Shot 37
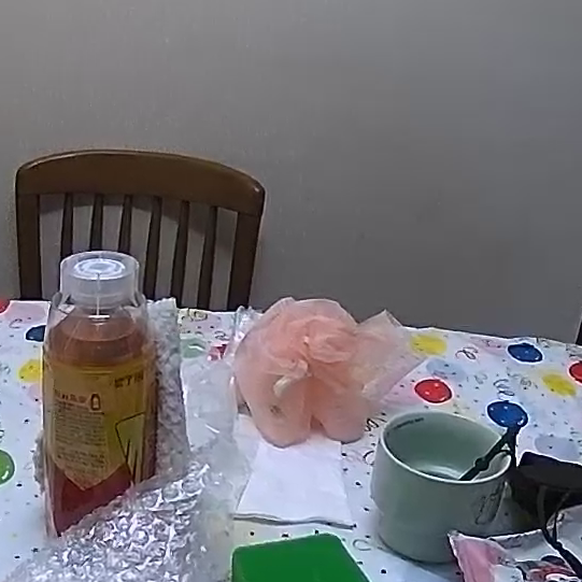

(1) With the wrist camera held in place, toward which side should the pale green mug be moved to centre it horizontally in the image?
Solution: left
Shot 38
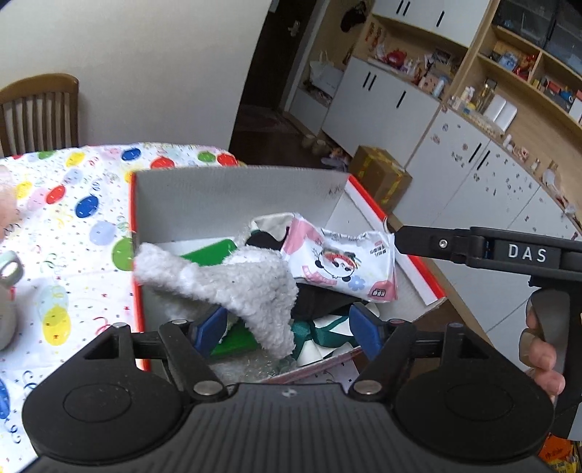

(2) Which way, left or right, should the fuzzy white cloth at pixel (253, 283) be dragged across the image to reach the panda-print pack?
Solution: right
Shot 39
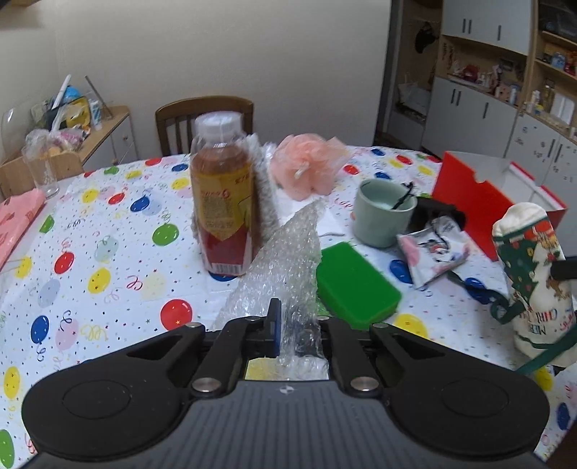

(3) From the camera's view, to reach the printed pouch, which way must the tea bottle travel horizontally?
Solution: right
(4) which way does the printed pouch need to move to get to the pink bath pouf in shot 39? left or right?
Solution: left
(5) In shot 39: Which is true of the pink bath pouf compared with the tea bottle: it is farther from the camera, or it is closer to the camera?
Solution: farther
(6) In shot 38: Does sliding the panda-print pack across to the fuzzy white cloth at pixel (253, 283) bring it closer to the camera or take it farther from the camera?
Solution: closer
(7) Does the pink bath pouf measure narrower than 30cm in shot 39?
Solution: Yes
